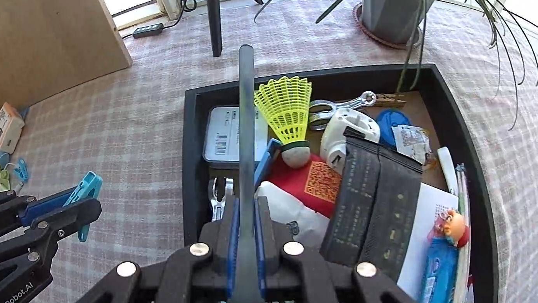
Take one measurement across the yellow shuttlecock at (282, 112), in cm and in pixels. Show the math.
Actual size ~ 7.1 cm
Edge pixels: (281, 156), (283, 76)
Size in the image = sqrt((283 - 281)**2 + (156 - 76)**2) = 80 px
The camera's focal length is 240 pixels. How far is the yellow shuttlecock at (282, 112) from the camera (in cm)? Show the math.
Depth = focal length * actual size / size in the image = 240 * 7.1 / 80 = 21.3 cm
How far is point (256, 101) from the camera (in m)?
0.229
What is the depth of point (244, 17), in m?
0.369
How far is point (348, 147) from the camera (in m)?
0.164
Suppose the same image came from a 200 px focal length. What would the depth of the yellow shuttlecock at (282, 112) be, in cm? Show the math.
Depth = focal length * actual size / size in the image = 200 * 7.1 / 80 = 17.8 cm
